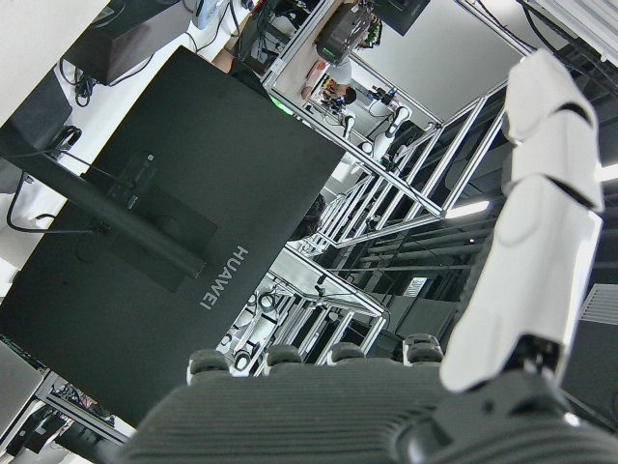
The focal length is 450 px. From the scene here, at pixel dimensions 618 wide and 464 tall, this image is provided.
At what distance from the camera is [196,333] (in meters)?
0.667

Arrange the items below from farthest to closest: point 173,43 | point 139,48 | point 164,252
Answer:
point 173,43, point 139,48, point 164,252

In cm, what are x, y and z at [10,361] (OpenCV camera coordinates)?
(-50.0, 21.0, 74.2)

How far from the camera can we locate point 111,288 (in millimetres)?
674

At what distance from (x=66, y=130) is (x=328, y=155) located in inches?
17.03

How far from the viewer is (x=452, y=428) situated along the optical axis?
6.9cm

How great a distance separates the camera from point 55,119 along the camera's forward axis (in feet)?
2.135

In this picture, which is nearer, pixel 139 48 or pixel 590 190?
pixel 590 190

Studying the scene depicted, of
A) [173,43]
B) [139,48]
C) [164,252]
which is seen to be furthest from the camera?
[173,43]

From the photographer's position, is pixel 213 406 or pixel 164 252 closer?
pixel 213 406

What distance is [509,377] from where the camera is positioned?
0.068 m

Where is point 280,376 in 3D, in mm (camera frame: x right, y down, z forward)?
(-6, 29, 93)

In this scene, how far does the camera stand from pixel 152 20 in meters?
0.640

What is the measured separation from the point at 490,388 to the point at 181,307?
0.645 m

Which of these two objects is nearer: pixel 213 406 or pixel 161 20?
pixel 213 406

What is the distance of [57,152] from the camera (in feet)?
2.399

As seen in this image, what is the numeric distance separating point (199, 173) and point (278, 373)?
618mm

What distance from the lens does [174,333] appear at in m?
0.668

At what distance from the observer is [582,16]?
608 millimetres

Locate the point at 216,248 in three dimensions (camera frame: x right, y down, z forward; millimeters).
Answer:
(-141, 21, 674)

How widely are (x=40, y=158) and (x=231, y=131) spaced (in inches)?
10.24

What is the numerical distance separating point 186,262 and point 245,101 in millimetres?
265

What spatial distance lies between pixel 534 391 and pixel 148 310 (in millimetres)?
671
